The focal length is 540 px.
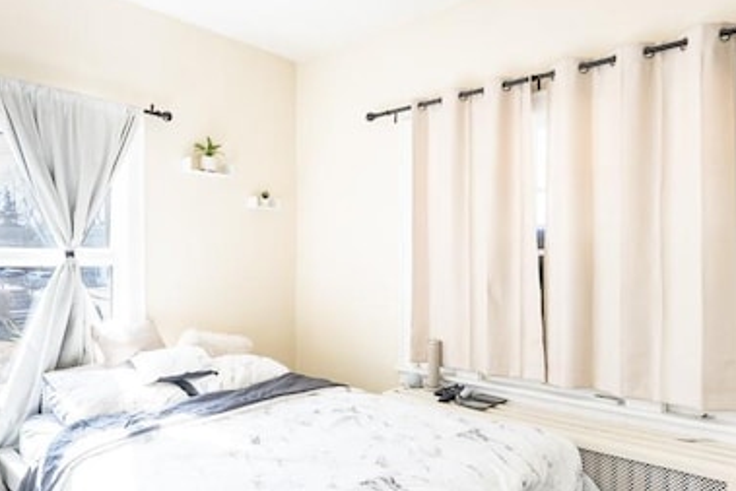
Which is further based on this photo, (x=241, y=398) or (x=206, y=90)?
(x=206, y=90)

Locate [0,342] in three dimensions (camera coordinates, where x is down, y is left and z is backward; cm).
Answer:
(47, 179, -250)

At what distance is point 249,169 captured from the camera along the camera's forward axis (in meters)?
3.62

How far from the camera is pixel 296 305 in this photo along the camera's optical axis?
3925mm

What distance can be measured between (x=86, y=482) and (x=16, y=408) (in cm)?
103

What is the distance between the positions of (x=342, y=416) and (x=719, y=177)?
5.91 feet

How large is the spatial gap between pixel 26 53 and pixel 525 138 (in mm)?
2496

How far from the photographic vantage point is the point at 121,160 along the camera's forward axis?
2825 mm

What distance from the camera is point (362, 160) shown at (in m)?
3.55

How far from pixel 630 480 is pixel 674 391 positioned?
419 mm

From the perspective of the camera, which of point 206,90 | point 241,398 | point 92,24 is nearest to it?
point 241,398

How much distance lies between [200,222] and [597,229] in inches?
87.9

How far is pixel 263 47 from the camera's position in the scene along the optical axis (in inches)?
145

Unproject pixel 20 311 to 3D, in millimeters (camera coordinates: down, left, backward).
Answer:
(330, 1733, -2568)

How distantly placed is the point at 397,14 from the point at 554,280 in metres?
1.80

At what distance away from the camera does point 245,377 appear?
2671 millimetres

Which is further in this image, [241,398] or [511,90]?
[511,90]

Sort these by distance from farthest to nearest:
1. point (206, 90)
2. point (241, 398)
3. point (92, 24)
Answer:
1. point (206, 90)
2. point (92, 24)
3. point (241, 398)

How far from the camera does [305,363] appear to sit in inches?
152

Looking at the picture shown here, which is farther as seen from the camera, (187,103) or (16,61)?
(187,103)

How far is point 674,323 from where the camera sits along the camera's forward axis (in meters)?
2.34

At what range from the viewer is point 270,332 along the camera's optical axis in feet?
12.2

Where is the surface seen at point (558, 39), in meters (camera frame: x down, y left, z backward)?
(-1.01, -0.93, -2.79)
